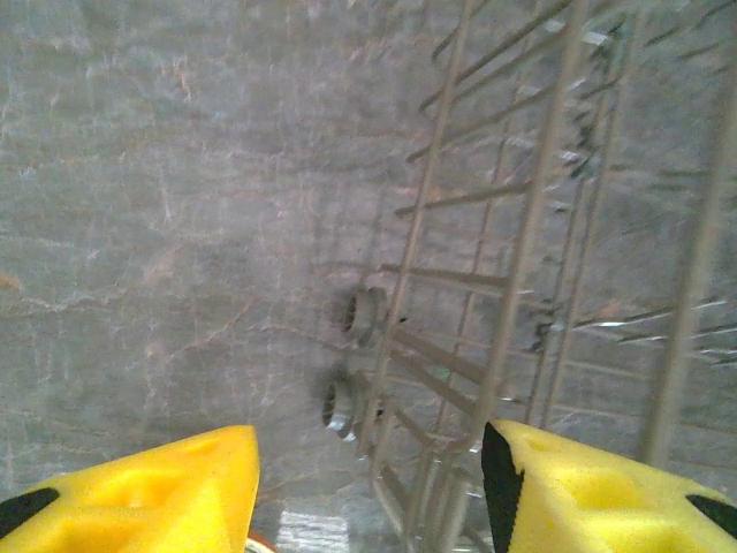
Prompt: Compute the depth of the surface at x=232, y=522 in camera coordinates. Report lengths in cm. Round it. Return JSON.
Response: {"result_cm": 8}

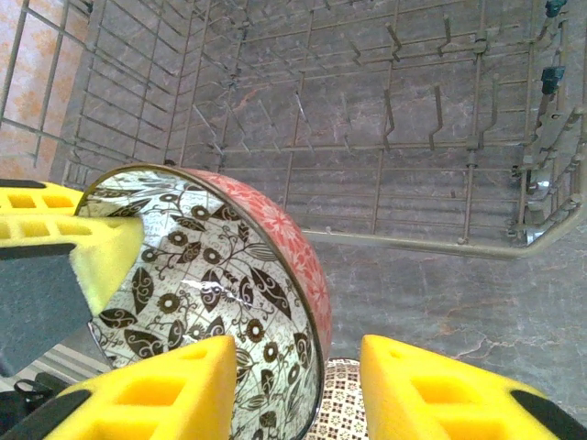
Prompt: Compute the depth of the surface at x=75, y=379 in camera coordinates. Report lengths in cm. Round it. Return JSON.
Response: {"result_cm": 56}

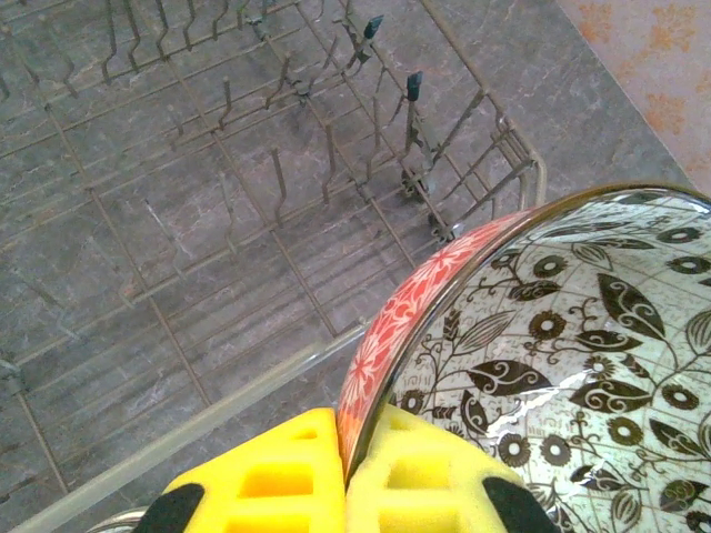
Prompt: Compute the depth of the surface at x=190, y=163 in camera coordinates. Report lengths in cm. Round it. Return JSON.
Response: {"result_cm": 40}

